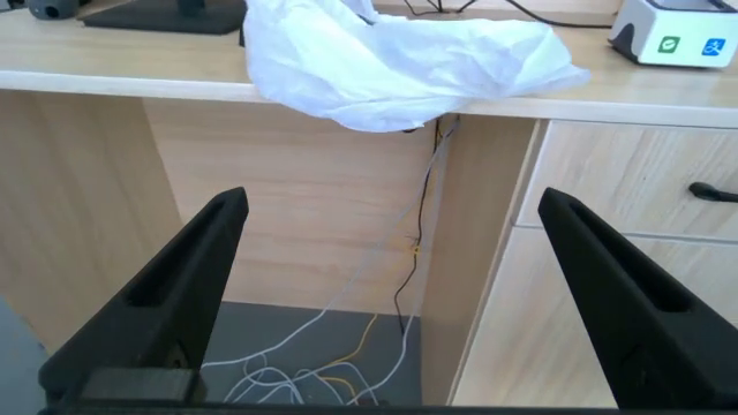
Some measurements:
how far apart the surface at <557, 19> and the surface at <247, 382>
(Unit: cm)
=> 114.1
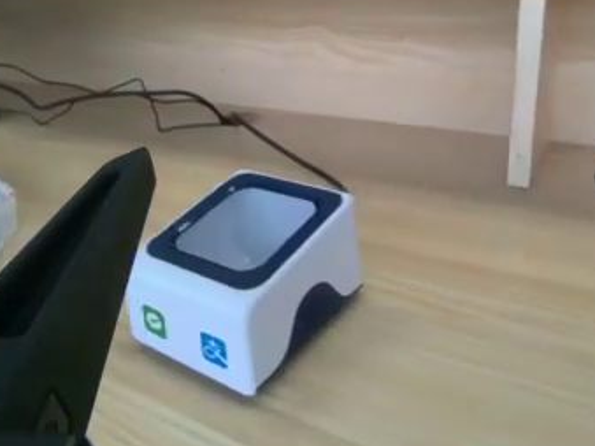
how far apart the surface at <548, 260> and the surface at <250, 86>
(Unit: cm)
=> 42.7
